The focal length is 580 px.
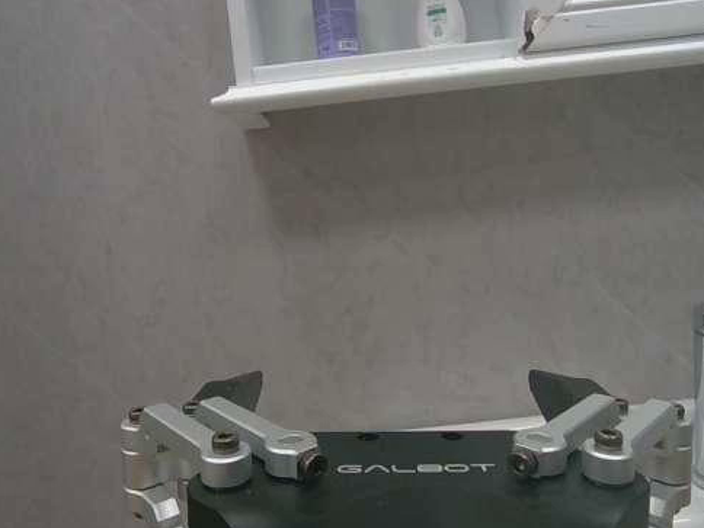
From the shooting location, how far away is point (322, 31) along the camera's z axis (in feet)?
1.810

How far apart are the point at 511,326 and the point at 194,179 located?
404 millimetres

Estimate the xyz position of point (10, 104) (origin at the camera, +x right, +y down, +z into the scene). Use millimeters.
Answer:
(-394, -185, 663)

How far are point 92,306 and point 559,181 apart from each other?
562 millimetres

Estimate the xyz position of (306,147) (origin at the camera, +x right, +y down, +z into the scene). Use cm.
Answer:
(-5.2, -13.3, 65.4)

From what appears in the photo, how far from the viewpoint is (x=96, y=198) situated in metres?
0.670

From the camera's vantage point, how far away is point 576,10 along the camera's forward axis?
1.699 ft

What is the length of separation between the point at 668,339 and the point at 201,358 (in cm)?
54.6

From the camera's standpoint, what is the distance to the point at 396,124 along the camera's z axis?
2.121 ft

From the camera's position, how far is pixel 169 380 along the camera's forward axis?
0.687 m

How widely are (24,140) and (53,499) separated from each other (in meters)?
0.432

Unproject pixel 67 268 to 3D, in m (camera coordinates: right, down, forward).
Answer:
(-0.334, 0.005, 0.679)

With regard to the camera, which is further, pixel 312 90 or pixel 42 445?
pixel 42 445

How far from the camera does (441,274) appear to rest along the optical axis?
25.95 inches

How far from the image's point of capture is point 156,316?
26.77 inches

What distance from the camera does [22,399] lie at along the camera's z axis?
27.39 inches

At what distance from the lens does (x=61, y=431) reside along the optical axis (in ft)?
2.289

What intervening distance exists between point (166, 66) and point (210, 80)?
53 mm

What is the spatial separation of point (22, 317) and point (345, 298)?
15.13 inches
